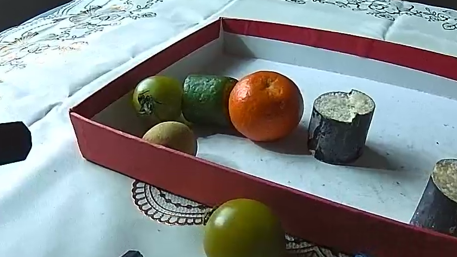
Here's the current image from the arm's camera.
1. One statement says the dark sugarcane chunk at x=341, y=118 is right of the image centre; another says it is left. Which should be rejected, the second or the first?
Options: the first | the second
the second
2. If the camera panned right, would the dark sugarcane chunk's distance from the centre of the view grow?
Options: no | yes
no
